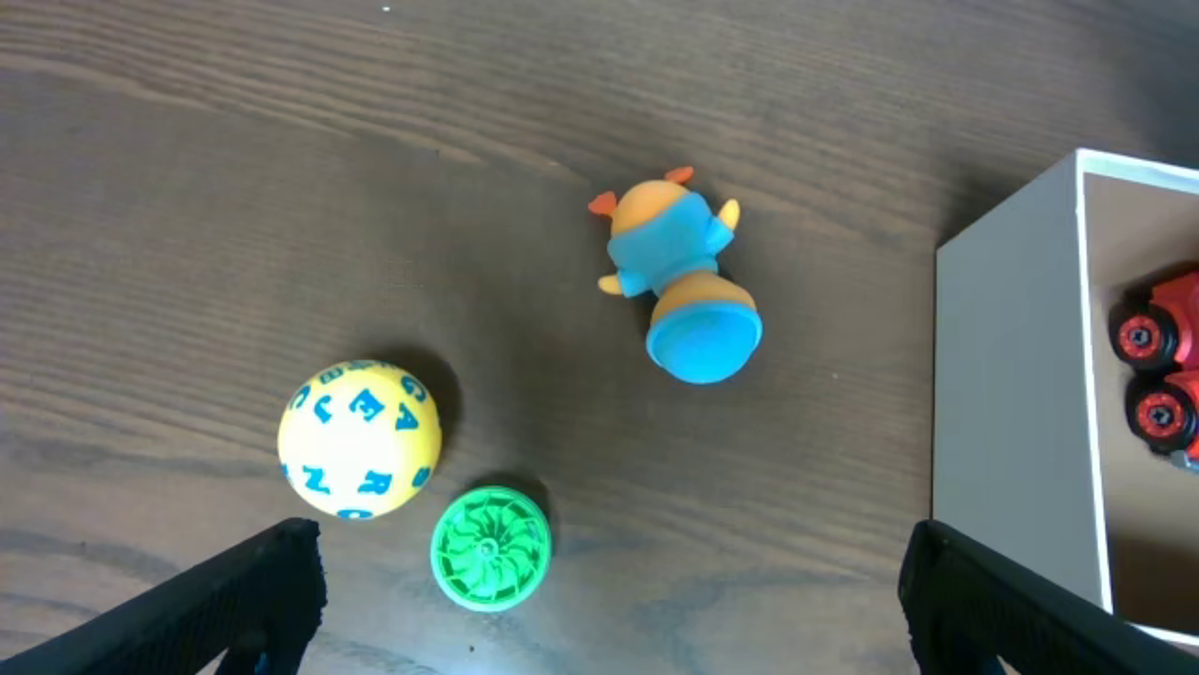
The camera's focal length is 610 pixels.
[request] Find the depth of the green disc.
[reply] 10.1 inches
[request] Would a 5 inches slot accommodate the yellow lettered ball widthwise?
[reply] yes
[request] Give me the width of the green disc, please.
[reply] 2.0 inches
